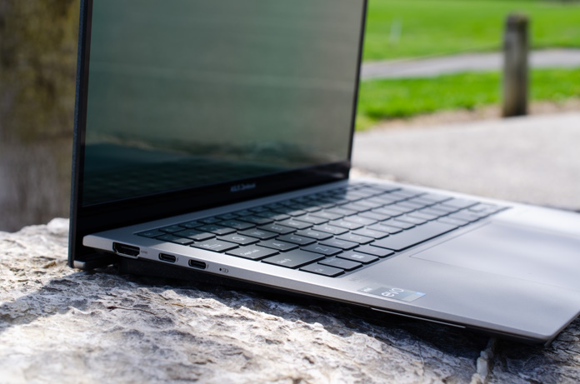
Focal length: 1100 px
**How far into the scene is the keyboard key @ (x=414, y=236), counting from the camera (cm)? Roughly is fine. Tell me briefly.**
55 centimeters or so.

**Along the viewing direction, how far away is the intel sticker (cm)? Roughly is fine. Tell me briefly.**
45 centimeters, roughly.

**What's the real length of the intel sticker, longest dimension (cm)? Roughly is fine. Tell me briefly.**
Around 3 centimeters, longest side.

